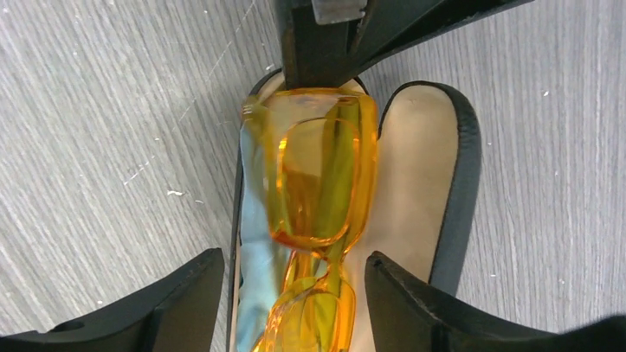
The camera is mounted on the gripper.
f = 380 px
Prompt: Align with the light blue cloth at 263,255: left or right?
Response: Left

